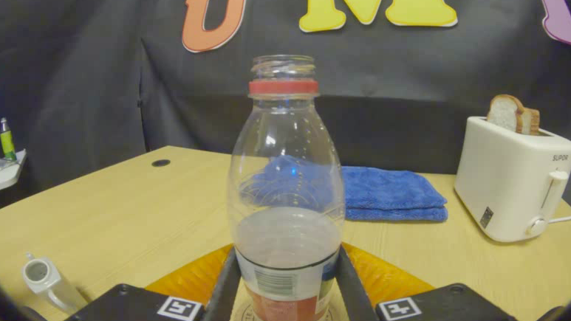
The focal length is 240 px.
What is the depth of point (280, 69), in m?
0.092
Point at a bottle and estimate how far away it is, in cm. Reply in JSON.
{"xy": [284, 184], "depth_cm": 9.2}
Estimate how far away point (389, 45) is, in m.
0.428
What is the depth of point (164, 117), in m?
0.875
